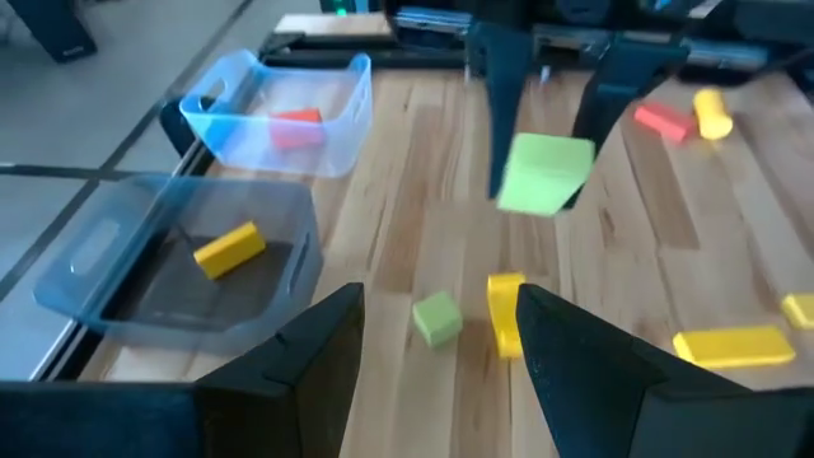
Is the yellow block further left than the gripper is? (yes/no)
No
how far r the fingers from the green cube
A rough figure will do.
228 mm
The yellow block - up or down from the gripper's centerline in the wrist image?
Down
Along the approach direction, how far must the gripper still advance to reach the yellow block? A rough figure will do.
208 mm
